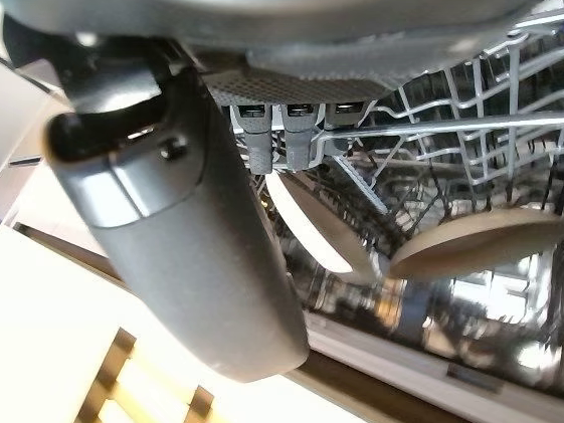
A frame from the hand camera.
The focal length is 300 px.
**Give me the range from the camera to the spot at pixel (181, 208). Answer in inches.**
2.4

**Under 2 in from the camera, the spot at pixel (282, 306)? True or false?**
false

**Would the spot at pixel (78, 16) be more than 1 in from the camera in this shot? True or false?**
true

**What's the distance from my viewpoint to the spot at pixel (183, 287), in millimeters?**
72

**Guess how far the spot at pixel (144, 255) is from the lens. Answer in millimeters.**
65

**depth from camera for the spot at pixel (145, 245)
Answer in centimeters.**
6.4

